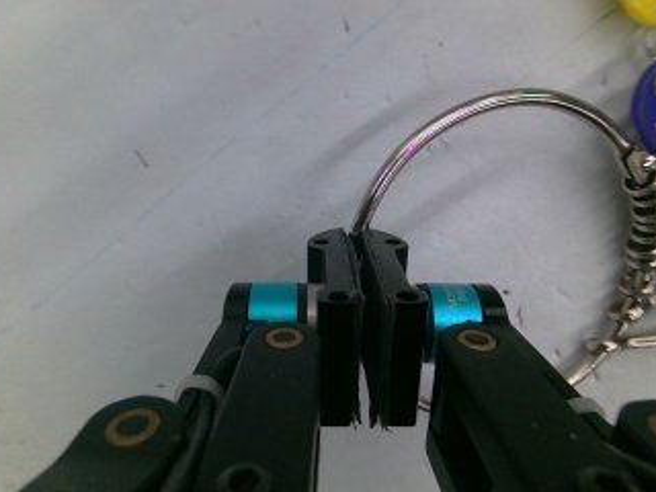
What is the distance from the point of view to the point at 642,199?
0.122m

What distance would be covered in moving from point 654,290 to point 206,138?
0.440ft

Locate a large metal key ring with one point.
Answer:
[490, 99]

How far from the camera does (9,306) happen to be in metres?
0.124

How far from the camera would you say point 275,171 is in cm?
12.1

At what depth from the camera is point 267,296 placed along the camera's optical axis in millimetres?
84

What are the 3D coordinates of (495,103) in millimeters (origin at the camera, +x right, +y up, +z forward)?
(45, 38, 121)

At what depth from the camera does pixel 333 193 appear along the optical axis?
0.123 metres

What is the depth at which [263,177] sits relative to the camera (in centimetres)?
12.2

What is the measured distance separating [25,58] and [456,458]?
137mm

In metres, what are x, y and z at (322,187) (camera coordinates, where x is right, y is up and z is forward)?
(-0.002, 0.016, 0.123)

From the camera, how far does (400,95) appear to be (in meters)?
0.120

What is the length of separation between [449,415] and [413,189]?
68 millimetres

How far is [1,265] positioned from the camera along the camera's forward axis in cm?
12.2

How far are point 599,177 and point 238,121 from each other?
0.330ft
